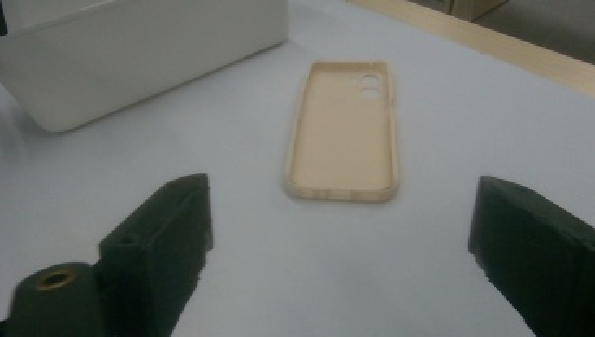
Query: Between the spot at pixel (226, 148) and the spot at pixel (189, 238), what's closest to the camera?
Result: spot at pixel (189, 238)
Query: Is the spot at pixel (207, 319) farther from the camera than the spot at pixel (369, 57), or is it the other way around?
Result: spot at pixel (369, 57)
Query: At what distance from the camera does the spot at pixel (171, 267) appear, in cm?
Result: 7.4
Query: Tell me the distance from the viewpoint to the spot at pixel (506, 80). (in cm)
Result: 33.0
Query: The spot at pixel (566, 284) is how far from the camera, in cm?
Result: 6.5
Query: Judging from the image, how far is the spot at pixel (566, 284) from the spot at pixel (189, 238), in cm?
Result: 7.8
